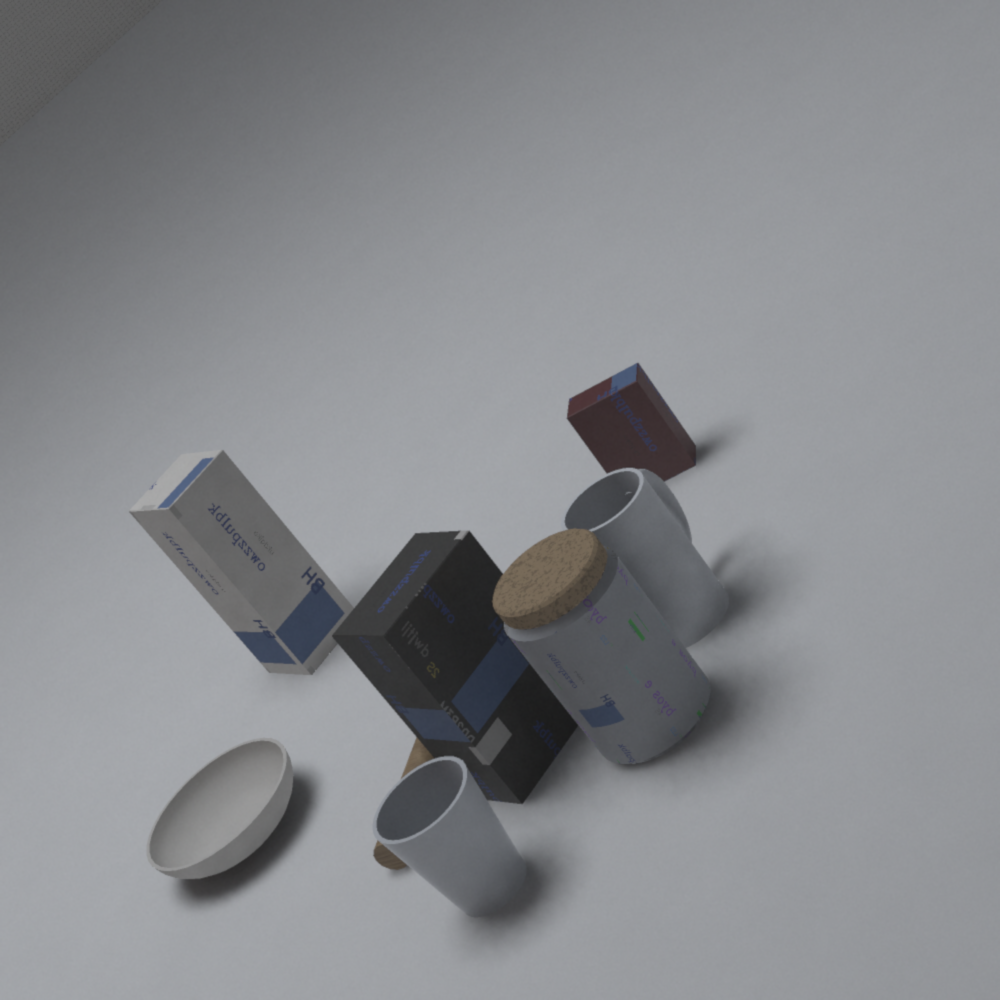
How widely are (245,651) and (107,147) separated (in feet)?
8.375

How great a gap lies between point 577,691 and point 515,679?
3.36 inches

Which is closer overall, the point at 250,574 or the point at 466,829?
the point at 466,829

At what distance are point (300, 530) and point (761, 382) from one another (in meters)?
0.529

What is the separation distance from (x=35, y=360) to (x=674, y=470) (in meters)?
1.740

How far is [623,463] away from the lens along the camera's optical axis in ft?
5.040

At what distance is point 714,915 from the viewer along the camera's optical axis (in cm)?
111.2

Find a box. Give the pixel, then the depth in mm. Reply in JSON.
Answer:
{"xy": [456, 665], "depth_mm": 1281}

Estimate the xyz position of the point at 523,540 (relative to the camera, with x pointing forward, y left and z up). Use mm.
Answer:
(1607, -19, -33)

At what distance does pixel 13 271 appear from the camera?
3.669 m

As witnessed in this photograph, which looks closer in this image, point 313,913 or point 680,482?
point 313,913

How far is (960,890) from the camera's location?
1.014 meters

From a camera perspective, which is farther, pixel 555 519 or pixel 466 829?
pixel 555 519

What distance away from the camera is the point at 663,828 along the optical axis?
1201 millimetres

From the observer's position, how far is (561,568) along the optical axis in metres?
1.224

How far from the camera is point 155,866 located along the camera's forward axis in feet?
4.808

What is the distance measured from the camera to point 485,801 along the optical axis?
1228 millimetres

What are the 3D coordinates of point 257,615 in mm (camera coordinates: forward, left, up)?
(1617, 198, -94)
